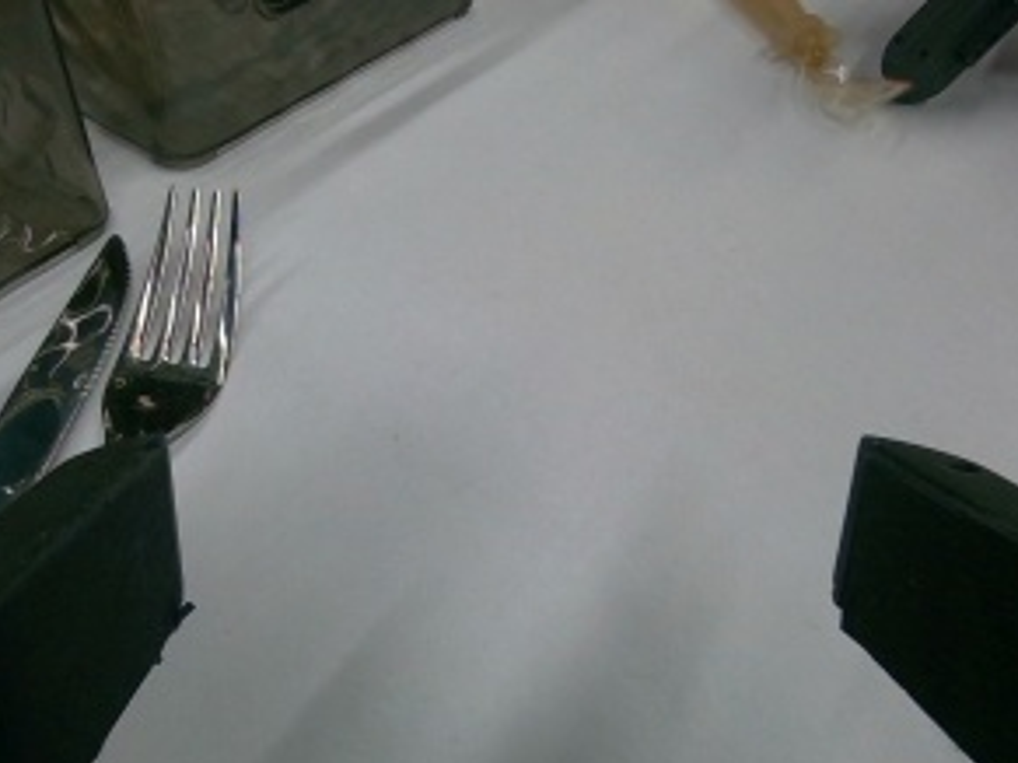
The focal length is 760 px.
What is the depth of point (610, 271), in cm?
20.3
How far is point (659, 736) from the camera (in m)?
0.129
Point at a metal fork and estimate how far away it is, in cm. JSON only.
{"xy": [169, 372], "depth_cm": 16.6}
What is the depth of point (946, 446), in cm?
17.5
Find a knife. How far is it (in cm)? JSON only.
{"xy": [29, 428], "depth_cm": 15.2}
